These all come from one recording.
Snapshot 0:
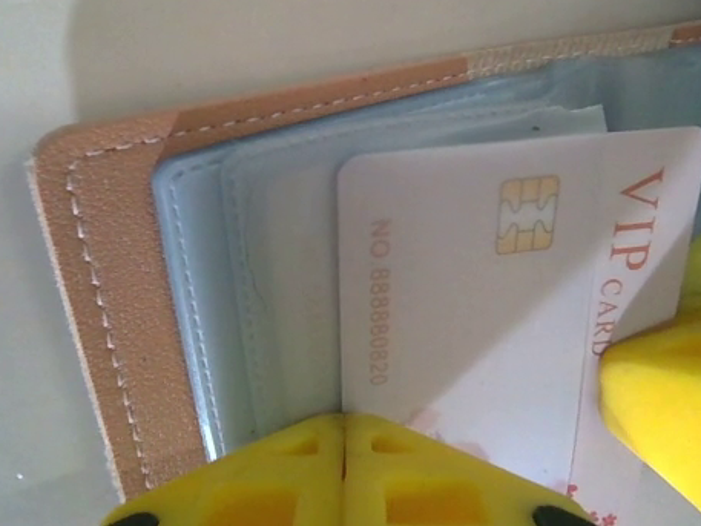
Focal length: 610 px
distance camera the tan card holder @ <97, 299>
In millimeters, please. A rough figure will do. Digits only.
70
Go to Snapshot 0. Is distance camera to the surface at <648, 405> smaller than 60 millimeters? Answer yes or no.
No
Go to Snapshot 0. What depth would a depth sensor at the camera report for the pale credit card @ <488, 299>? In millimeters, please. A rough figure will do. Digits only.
87
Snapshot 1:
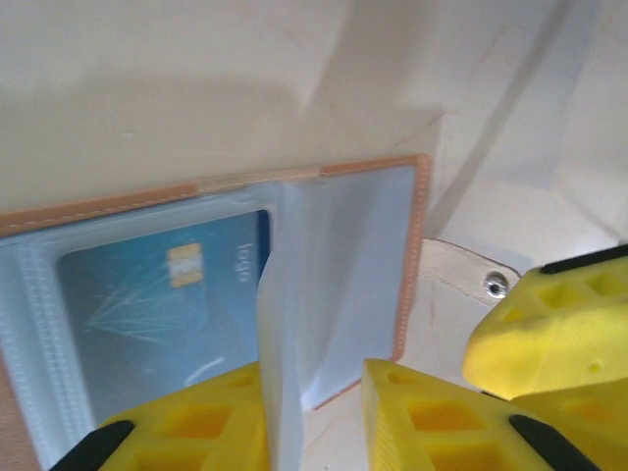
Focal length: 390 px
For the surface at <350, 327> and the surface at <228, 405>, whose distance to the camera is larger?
surface at <350, 327>
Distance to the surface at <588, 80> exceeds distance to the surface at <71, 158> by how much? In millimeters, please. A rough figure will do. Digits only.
174
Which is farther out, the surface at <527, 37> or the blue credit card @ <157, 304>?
surface at <527, 37>
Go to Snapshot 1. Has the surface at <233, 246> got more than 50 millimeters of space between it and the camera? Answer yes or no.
Yes
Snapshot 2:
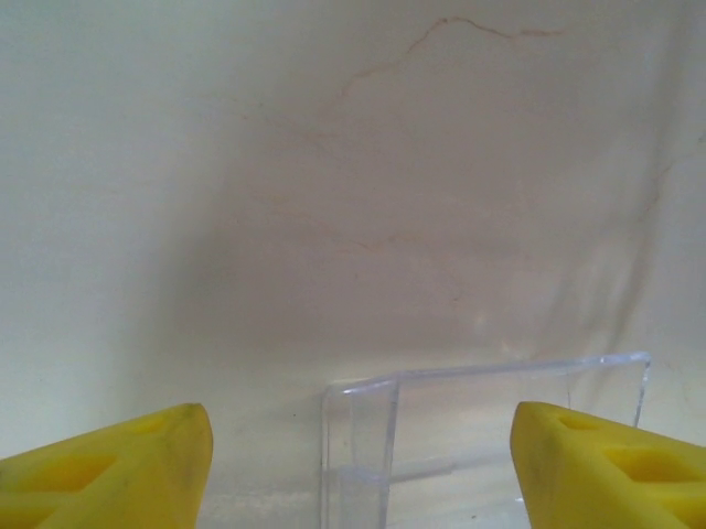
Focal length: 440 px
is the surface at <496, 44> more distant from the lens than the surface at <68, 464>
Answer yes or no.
Yes
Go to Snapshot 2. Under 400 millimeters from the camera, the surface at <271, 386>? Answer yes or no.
Yes
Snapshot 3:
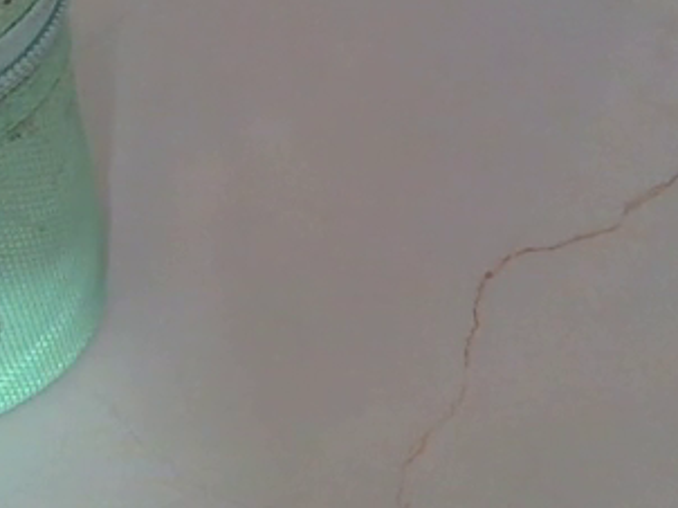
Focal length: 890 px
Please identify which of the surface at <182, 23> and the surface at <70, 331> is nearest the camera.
surface at <70, 331>
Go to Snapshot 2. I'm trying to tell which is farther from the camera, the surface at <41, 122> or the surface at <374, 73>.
surface at <374, 73>
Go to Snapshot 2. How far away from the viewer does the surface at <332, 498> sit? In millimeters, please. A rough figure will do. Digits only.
181
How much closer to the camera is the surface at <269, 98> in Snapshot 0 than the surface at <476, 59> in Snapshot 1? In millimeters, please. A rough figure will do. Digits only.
97
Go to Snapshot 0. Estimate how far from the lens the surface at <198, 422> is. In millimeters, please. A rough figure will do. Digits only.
83
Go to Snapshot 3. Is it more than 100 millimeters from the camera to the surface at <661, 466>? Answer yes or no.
Yes
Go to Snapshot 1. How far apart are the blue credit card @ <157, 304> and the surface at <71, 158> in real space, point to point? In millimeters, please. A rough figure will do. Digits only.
39
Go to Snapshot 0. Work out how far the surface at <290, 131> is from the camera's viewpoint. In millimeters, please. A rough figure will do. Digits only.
71
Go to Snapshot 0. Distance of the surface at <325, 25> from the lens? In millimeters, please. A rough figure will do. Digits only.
72
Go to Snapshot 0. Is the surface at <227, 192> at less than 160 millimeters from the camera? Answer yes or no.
Yes
